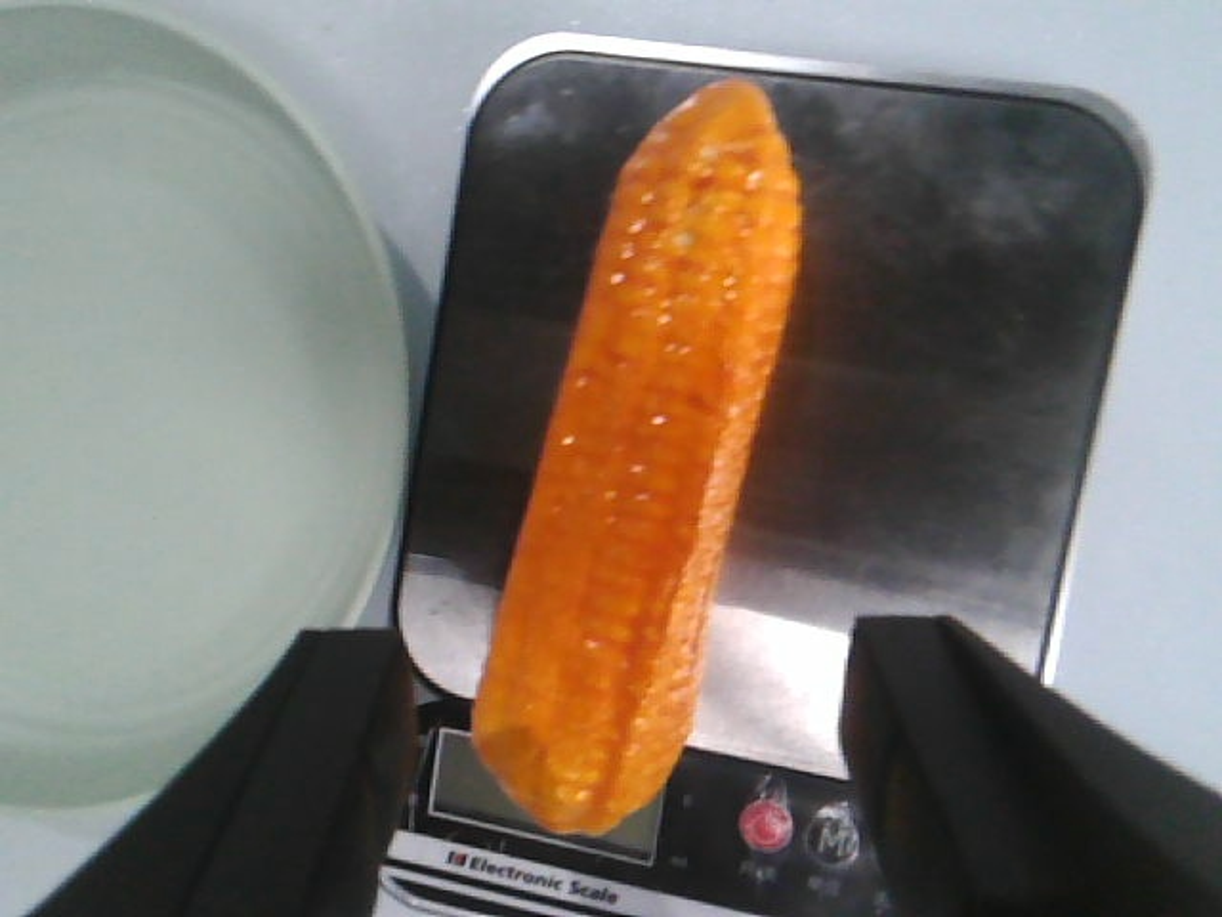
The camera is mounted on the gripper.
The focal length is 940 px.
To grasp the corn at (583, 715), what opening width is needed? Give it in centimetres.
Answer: roughly 3.5 centimetres
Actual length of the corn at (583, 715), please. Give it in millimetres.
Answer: roughly 135 millimetres
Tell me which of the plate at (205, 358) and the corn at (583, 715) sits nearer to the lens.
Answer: the corn
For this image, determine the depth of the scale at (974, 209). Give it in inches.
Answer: roughly 7.4 inches
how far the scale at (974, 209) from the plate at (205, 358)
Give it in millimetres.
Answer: roughly 189 millimetres
